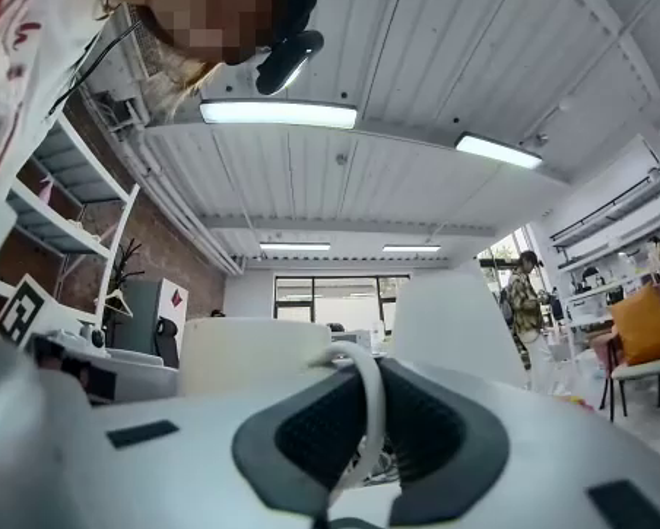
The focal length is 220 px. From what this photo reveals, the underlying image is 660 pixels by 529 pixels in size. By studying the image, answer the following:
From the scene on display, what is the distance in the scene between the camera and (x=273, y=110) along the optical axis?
1435mm

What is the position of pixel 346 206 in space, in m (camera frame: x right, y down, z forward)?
(0.242, -0.880, 3.296)

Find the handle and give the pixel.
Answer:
[370,412]

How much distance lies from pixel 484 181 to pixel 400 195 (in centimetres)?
125.1

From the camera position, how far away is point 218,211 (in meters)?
3.40

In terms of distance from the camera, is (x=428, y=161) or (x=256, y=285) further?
(x=256, y=285)

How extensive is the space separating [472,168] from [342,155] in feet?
5.59

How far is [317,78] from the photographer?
1506mm

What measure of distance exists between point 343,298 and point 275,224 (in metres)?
2.43

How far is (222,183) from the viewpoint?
2790 millimetres

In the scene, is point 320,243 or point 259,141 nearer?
point 259,141

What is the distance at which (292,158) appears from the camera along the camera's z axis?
2402 millimetres

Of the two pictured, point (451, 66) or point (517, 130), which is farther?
point (517, 130)

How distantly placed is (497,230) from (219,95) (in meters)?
5.07

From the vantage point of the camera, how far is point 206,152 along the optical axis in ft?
7.47

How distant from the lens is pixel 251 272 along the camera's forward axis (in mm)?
5141

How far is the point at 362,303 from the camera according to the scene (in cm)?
512.1

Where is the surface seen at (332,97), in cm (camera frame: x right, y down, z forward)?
(-3.6, -146.7, 166.8)
